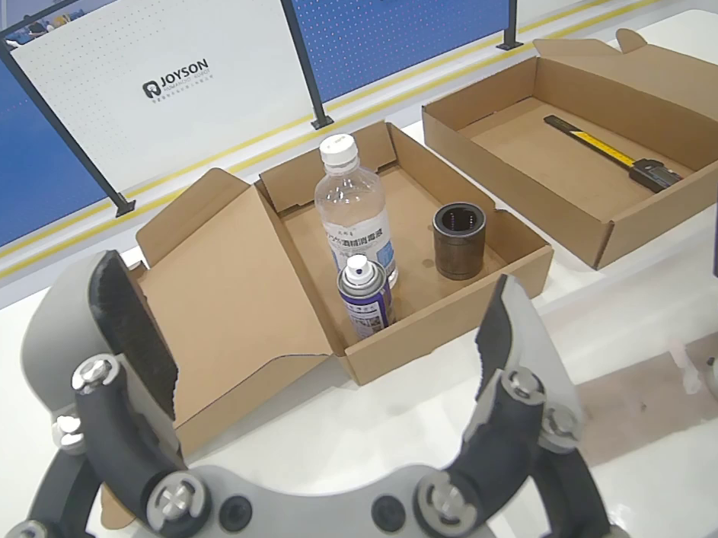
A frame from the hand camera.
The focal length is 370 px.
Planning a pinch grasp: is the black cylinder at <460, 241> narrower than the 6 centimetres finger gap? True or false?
true
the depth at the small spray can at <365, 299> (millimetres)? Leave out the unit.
306
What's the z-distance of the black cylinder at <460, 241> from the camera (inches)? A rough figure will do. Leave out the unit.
14
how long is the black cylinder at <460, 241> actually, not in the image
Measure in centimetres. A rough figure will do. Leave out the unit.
8
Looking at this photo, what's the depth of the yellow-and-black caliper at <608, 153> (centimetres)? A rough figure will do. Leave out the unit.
45
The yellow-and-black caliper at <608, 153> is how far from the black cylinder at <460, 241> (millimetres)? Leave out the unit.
282
